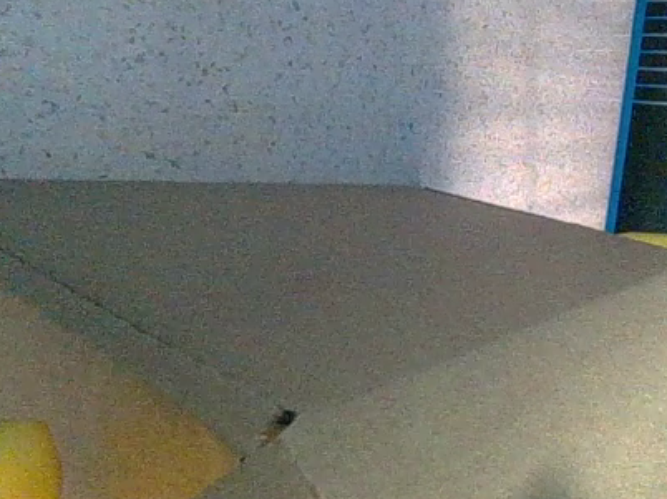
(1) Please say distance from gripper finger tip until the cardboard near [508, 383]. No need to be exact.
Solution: Approx. 37mm
